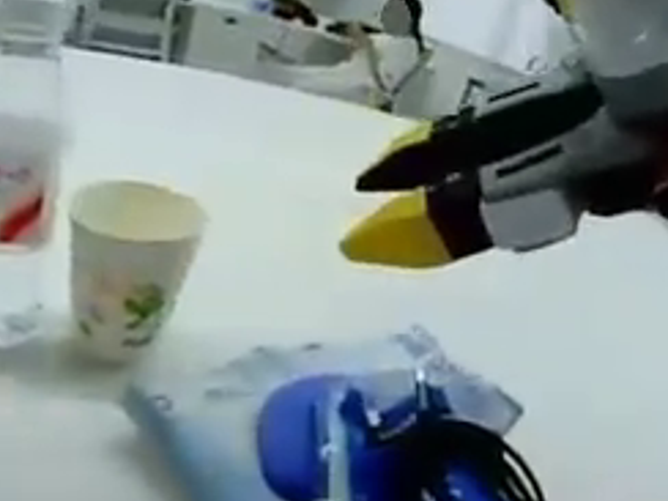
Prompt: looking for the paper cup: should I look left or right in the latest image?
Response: left

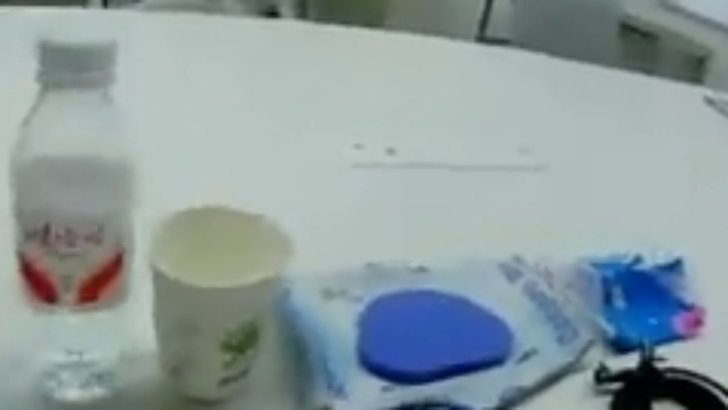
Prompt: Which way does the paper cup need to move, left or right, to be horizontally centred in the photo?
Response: right

